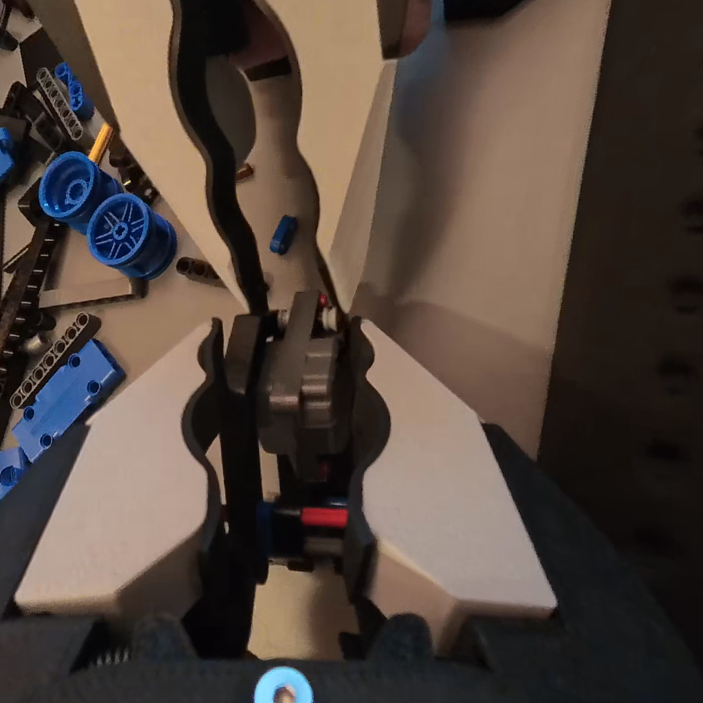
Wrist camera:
- which nearer the spot at (339, 411) vs the spot at (350, 625): the spot at (339, 411)
- the spot at (495, 148) / the spot at (253, 552) distance: 0.156 m
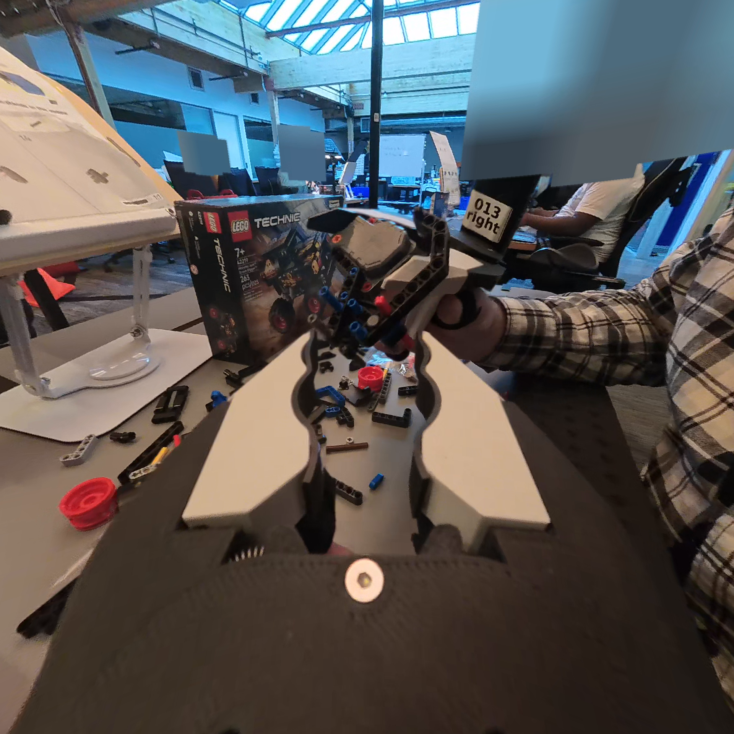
- which nearer the spot at (719, 694) vs the spot at (105, 395): the spot at (719, 694)
- the spot at (719, 694) / the spot at (49, 396) distance: 0.553 m
